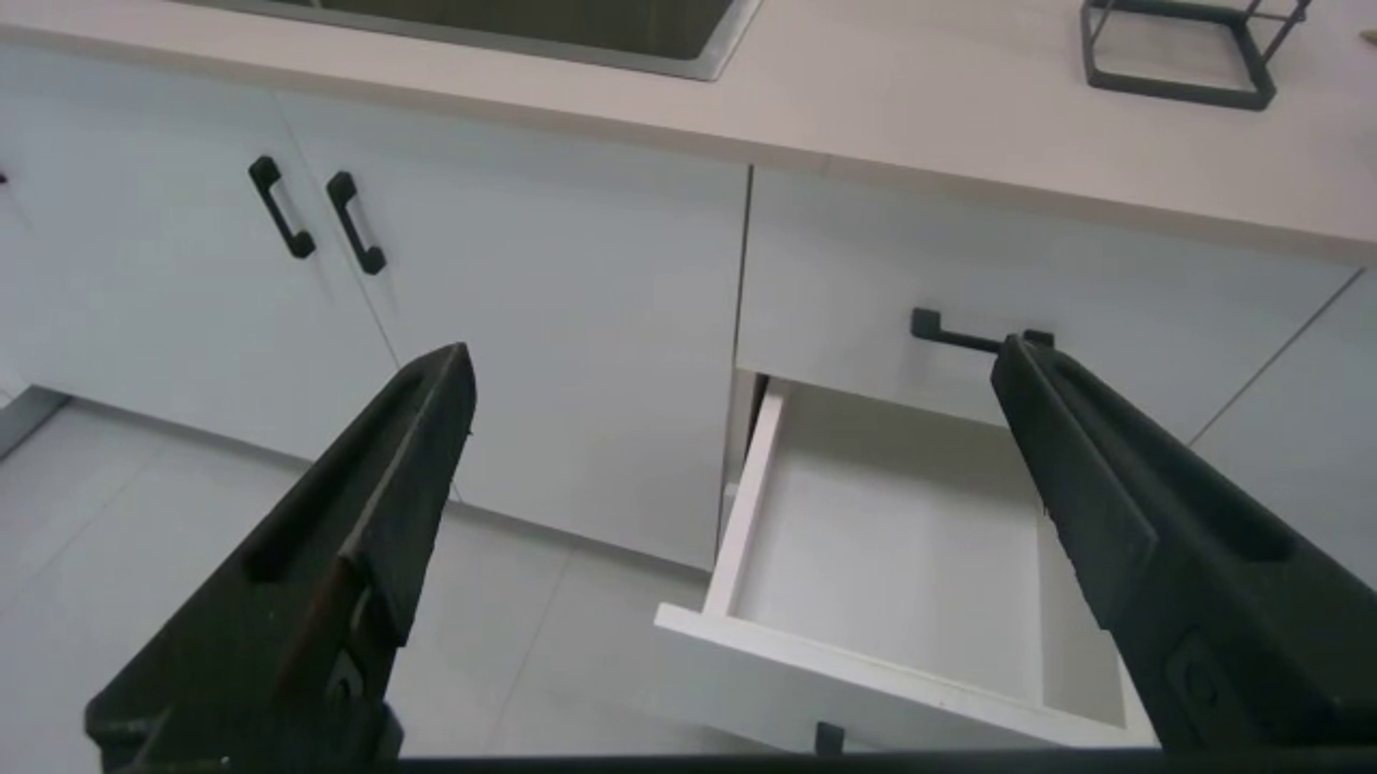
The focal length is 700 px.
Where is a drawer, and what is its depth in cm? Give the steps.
Pixel: (1169, 310)
Opposite edges: (745, 272), (1267, 361)
Size in the image = sqrt((1267 - 745)^2 + (361 - 272)^2) = 530 px
Real size: about 36.0 cm
Depth = focal length * real size / size in the image = 700 * 36.0 / 530 = 47.5 cm
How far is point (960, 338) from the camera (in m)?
0.507
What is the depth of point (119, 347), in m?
0.923
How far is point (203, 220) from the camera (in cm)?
67.0
